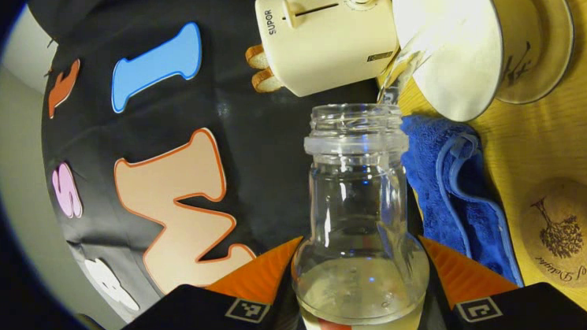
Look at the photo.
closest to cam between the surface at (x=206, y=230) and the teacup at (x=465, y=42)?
The teacup at (x=465, y=42).

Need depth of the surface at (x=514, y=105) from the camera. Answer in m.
0.12 m.

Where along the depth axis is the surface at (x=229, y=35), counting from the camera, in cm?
43 cm.

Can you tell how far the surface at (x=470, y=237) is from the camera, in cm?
22 cm.

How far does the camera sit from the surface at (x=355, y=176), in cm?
8 cm.

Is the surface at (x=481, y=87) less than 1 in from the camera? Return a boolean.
False

